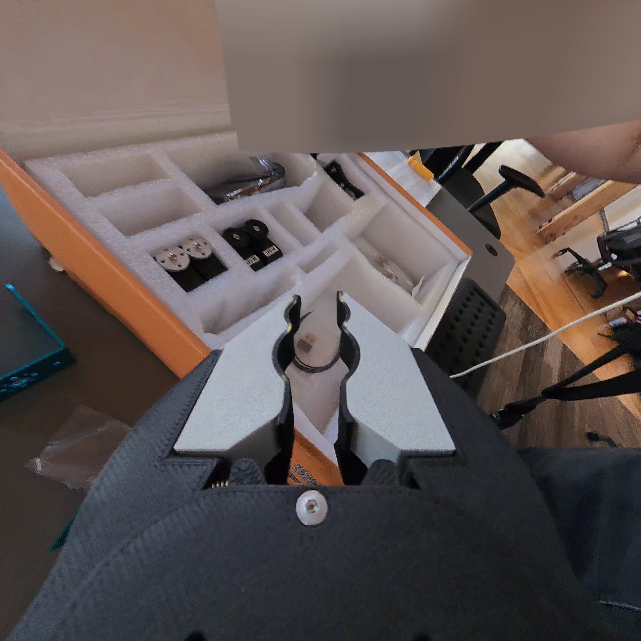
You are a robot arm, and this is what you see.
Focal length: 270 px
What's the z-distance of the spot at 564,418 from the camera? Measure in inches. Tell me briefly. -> The spot at 564,418 sits 66.9 in from the camera.
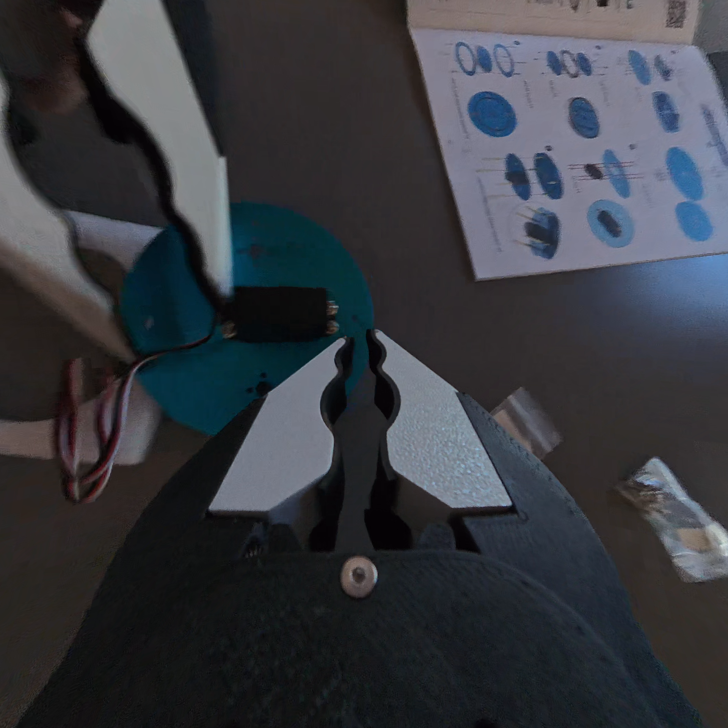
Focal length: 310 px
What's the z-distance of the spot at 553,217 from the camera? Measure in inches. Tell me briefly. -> The spot at 553,217 sits 8.7 in from the camera.
